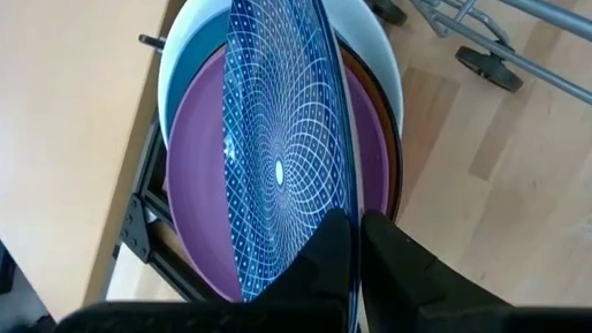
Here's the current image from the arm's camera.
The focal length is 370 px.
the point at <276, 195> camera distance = 173 mm
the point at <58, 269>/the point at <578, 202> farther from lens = The point at <58, 269>
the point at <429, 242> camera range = 274 mm
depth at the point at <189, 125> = 303 mm
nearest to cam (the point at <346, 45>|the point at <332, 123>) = The point at <332, 123>
